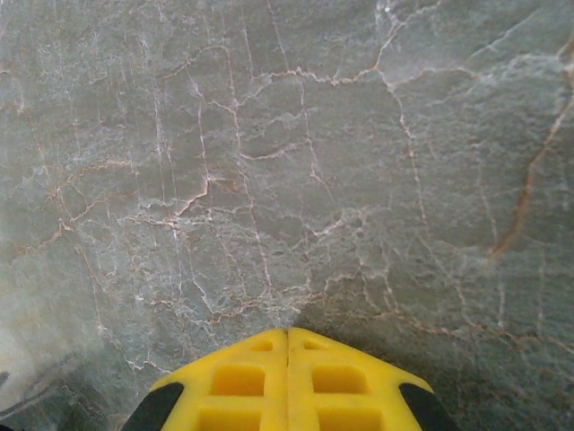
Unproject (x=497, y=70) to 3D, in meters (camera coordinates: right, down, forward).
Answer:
(0.036, -0.025, 0.060)

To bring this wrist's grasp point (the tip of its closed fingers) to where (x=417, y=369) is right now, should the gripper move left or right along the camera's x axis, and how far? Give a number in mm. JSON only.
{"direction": "right", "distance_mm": 27}

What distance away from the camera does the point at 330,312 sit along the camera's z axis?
8.5cm

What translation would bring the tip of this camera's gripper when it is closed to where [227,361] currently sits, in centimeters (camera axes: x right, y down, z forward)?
(-1.3, -0.4, -2.1)

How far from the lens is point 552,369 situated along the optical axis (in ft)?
0.199

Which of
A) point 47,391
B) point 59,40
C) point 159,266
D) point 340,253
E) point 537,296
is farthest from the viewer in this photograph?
point 47,391

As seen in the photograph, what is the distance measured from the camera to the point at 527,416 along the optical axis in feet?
0.209

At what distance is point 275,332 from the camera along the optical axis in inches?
3.37

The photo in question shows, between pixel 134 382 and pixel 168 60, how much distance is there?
0.412 ft

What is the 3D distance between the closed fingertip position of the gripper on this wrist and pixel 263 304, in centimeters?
1.3

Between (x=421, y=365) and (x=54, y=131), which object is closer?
(x=421, y=365)

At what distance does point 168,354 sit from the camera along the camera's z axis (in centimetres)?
12.8

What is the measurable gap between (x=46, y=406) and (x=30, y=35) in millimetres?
205

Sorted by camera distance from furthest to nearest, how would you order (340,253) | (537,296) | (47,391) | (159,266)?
(47,391), (159,266), (340,253), (537,296)

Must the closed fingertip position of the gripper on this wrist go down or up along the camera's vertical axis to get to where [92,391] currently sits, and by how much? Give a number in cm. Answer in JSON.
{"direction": "down", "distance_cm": 5.2}

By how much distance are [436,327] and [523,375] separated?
1.6cm

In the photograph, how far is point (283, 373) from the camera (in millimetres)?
67

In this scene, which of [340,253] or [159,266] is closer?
[340,253]

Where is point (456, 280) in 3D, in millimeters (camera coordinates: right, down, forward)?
(32, 13, 68)

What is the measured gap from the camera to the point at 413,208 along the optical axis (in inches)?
2.81

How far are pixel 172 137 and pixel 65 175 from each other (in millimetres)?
80

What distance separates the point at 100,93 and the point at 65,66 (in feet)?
0.100

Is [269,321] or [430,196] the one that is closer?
[430,196]

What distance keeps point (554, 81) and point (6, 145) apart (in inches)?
9.71

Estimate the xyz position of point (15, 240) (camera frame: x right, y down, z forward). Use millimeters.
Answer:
(-163, 16, 205)

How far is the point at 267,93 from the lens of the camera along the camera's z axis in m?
0.089

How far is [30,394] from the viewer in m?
0.221
